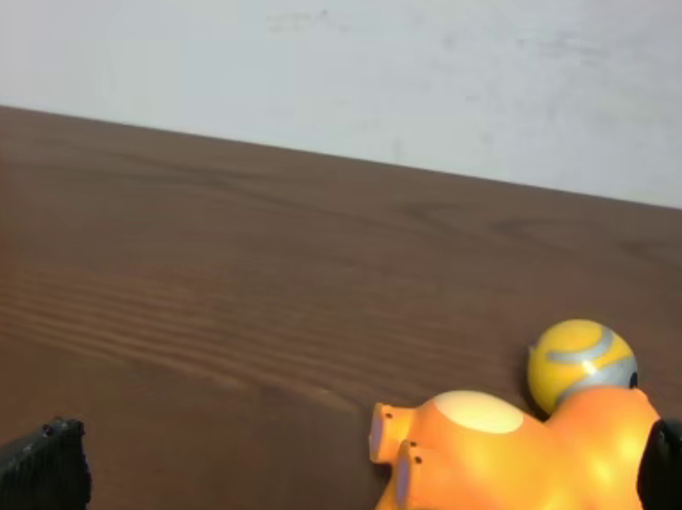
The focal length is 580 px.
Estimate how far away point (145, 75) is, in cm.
60.4
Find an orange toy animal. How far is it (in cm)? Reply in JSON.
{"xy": [504, 478], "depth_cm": 22.0}
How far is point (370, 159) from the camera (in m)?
0.614
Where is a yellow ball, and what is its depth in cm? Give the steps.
Pixel: (584, 359)
Edge pixels: (530, 376), (626, 344)
Size in pixels = √((626 - 530)² + (376 - 344)²) = 101 px
Actual size ≈ 5.3 cm
Depth = focal length × actual size / size in pixels = 580 × 5.3 / 101 = 30.4 cm
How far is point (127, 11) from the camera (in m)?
0.572
